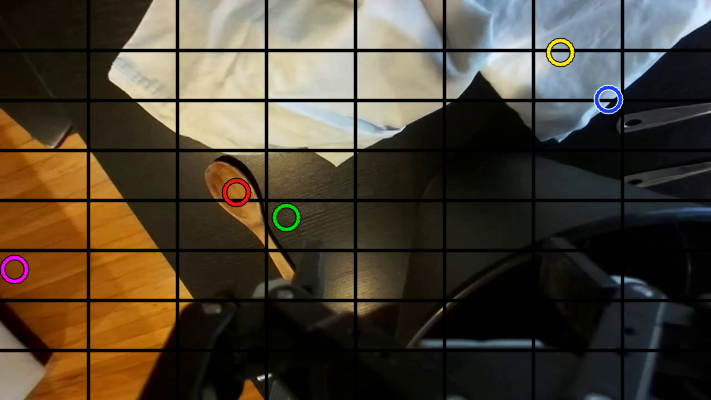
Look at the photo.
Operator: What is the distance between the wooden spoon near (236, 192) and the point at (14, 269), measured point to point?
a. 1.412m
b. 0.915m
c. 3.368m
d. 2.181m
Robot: a. 1.412m
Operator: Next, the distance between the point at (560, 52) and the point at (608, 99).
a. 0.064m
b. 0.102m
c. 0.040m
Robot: a. 0.064m
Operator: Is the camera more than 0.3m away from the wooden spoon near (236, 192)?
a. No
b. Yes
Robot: b. Yes
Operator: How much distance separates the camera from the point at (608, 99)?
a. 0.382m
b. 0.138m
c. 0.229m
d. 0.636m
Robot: a. 0.382m
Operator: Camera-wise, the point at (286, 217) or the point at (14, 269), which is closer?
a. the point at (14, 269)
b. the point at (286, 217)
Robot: b. the point at (286, 217)
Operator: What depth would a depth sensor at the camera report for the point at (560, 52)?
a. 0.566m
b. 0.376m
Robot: b. 0.376m
